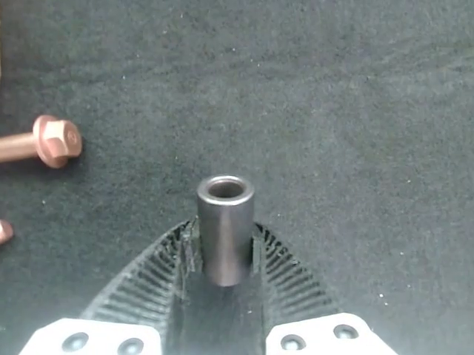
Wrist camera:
Operator: Quick question, how long is the dark metal sleeve in mm? Reply in plain English.
Robot: Measured end to end, the dark metal sleeve is approximately 39 millimeters.
Operator: How much jaw opening does the dark metal sleeve require in mm? Reply in plain English.
Robot: The estimated width of the dark metal sleeve is 18 millimeters.
